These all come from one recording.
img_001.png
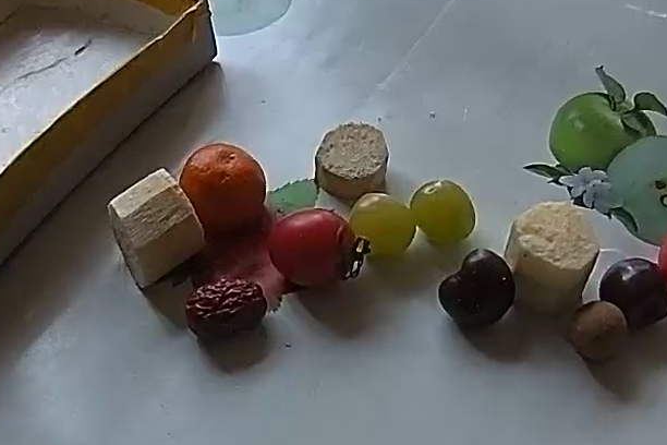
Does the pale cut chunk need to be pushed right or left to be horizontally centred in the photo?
right

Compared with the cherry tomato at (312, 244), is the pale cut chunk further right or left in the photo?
left

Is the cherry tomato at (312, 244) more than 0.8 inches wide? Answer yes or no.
yes

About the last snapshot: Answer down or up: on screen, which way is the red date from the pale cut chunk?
down

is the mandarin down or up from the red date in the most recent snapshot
up

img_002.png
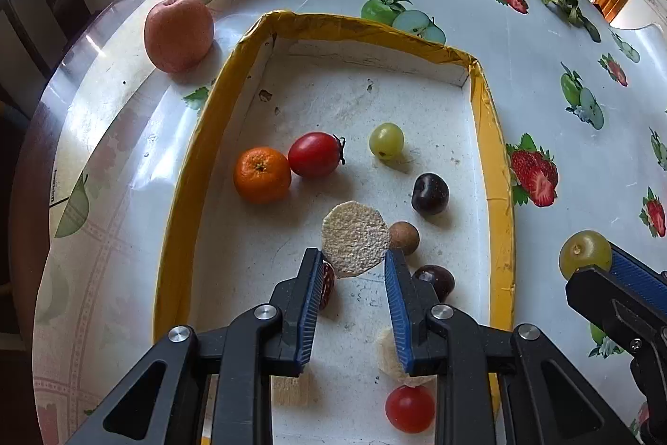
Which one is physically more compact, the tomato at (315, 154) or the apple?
tomato

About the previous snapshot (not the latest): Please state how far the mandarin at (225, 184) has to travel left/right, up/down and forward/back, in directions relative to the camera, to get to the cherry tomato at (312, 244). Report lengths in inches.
right 1.4, down 1.0, back 0.5

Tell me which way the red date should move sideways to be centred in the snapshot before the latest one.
right

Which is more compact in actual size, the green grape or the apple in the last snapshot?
green grape

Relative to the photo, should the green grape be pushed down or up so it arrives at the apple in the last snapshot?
up

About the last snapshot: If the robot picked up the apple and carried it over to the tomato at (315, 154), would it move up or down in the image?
down

